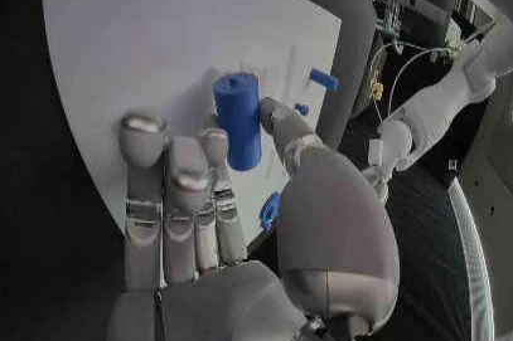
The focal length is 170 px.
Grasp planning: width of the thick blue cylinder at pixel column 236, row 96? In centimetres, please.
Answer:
Around 3.0 centimetres.
